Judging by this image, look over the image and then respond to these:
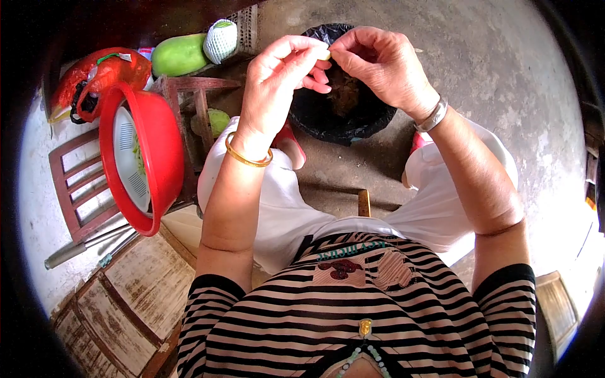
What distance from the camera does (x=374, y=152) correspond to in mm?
675

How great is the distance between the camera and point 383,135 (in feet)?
2.103

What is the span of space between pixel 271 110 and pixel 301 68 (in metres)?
0.051

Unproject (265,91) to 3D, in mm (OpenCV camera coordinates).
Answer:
(-45, -92, 156)

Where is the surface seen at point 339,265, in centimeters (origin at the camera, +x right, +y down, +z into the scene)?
(3.1, 9.5, 23.5)

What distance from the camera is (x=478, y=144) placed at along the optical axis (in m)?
0.157

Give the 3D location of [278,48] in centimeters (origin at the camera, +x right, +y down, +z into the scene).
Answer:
(-3.6, -14.0, 14.9)

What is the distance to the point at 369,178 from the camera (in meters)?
0.727

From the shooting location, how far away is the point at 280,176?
0.405 m

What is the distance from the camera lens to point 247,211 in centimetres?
25.4

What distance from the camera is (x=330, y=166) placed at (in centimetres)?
74.8

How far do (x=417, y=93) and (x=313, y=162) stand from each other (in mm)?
619

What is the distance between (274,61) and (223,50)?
52.9cm

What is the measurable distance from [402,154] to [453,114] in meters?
0.532

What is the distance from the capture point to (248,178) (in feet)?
0.740

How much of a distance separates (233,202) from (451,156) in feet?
0.900

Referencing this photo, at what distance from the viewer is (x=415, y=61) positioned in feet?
0.456

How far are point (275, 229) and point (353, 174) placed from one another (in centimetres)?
45.7
